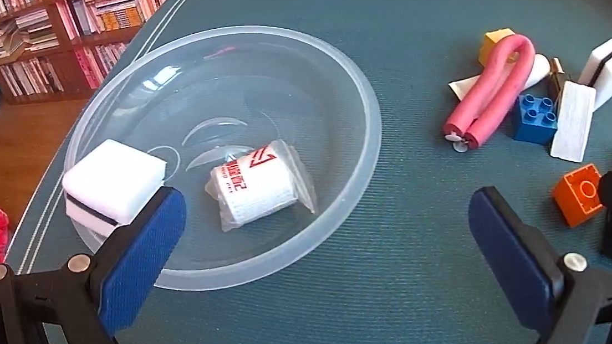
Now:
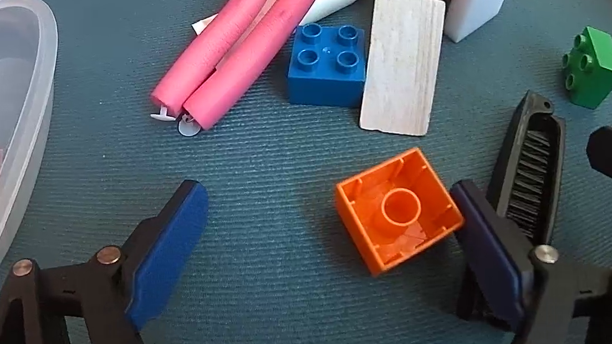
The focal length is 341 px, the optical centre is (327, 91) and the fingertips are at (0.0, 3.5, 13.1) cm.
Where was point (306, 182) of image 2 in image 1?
[529, 182]
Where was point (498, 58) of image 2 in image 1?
[611, 122]
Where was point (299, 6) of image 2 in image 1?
[522, 83]
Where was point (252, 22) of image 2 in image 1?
[495, 88]
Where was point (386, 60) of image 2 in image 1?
[567, 119]
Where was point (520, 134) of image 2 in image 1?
out of view
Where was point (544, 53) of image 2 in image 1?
out of view
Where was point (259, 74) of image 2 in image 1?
[501, 120]
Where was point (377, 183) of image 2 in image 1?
[578, 177]
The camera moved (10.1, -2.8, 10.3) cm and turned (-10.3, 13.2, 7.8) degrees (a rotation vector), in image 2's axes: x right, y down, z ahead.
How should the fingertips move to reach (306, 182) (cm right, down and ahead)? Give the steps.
Same point in image 1: (529, 182)
Lens distortion: too large to triangulate
Estimated depth ≈ 12.7 cm
Right of the camera = (x − centre x) × depth ÷ focal length = (306 − 327) × 12.7 ÷ 341 = -0.8 cm
Down from the camera = (y − centre y) × depth ÷ focal length = (182 − 91) × 12.7 ÷ 341 = 3.4 cm
From the fingertips = (right, down, depth) − fingertips = (-0.8, 3.4, 12.7) − (0.0, 3.5, 13.1) = (-0.8, -0.1, -0.4) cm
Would the fingertips close on that exact spot? yes
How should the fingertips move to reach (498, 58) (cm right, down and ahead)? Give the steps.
Same point in image 1: (611, 122)
Lens distortion: too large to triangulate
Estimated depth ≈ 16.9 cm
Right of the camera ≈ 9.4 cm
Down from the camera ≈ -1.8 cm
From the fingertips = (right, down, depth) − fingertips = (9.4, -1.8, 16.9) − (0.0, 3.5, 13.1) = (9.4, -5.3, 3.8) cm
Would the fingertips close on that exact spot? no
